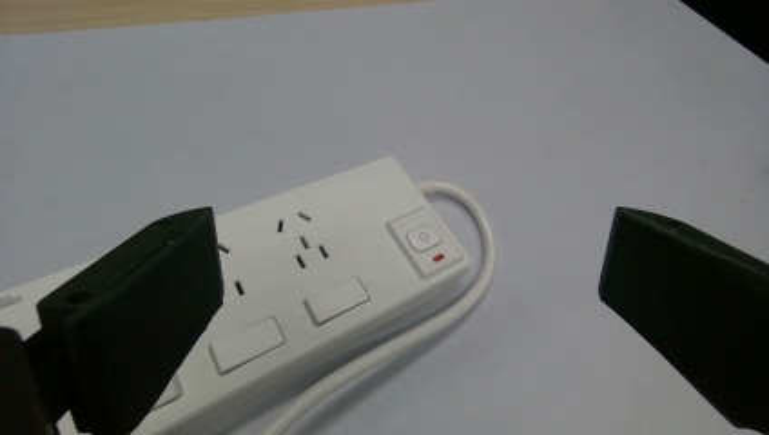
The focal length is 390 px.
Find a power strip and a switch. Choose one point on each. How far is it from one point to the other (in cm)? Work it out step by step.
Power strip: at (343, 252), depth ≈ 20.2 cm
Switch: at (243, 347), depth ≈ 16.8 cm
Difference across the image ≈ 5.4 cm
Depth difference = 20.2 − 16.8 = 3.4 cm
Total distance = √(difference across the image² + depth difference²) = √(5.4² + 3.4²) = 6.4 cm
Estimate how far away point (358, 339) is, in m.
0.193
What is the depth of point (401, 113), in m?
0.307
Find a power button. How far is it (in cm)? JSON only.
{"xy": [423, 236], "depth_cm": 21.3}
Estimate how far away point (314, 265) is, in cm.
19.6
